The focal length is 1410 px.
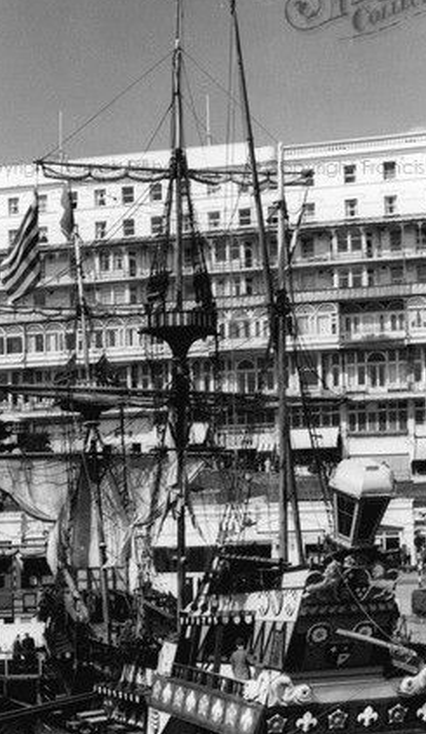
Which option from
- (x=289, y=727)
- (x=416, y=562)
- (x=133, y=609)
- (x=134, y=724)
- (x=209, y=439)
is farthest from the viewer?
(x=416, y=562)

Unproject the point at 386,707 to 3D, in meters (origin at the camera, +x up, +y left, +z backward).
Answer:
(-7.25, -3.71, -29.88)

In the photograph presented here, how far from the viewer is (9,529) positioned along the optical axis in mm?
79621

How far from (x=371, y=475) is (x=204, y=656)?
286 inches

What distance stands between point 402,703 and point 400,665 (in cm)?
141

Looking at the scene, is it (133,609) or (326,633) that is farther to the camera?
(133,609)

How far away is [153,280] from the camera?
4750 centimetres

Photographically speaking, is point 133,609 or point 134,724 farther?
point 133,609

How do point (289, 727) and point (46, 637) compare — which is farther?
point (46, 637)

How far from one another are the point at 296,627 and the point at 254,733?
102 inches

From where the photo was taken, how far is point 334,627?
30471mm

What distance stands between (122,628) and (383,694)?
1386 cm

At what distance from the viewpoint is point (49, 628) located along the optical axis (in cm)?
4721

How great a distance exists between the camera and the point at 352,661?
3104 centimetres

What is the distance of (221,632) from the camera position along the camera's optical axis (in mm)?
32769

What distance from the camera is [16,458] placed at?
189 feet

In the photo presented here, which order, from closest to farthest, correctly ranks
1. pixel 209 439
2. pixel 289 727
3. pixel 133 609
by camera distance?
pixel 289 727
pixel 133 609
pixel 209 439

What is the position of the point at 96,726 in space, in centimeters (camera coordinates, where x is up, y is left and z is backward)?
(-980, 318, -3830)

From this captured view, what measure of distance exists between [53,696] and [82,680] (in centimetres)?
235

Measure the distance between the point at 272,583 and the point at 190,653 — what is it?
335 cm

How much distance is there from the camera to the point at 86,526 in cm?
5480

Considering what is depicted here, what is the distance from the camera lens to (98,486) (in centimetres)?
5303

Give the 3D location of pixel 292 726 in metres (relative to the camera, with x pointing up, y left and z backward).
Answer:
(-7.42, -1.65, -28.95)
